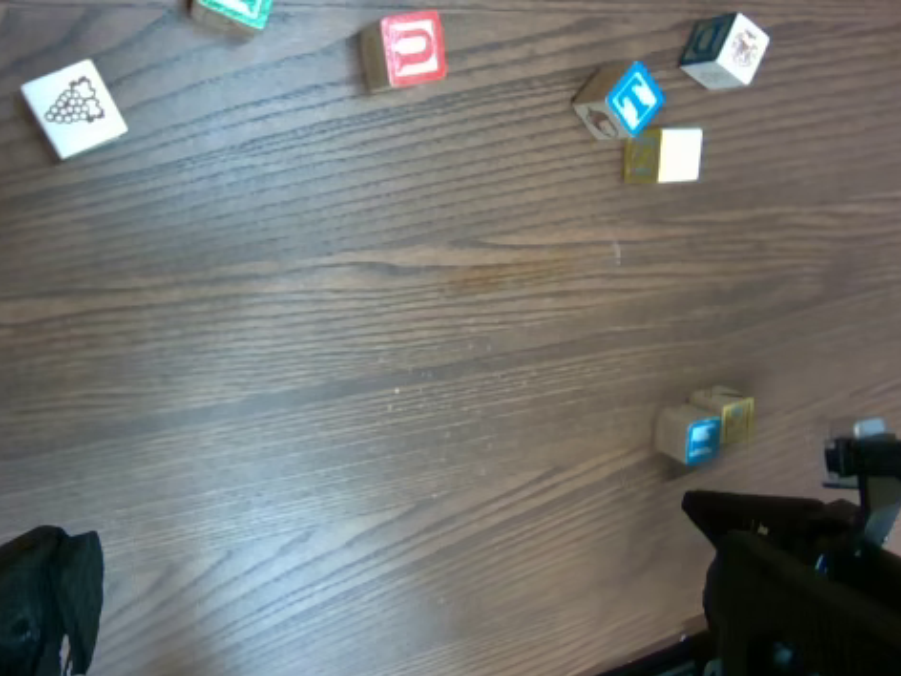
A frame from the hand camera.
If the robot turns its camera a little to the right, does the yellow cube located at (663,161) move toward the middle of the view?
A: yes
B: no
A
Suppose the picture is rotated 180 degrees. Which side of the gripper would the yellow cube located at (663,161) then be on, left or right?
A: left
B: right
A
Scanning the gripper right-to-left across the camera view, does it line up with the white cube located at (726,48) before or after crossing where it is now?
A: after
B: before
B
